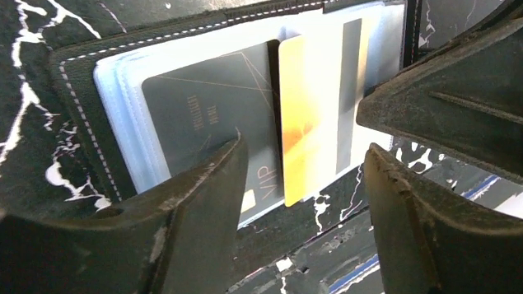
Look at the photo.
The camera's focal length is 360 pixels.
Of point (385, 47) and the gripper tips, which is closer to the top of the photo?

point (385, 47)

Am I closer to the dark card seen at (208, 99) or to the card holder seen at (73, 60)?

dark card

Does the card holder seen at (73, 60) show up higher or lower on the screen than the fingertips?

higher

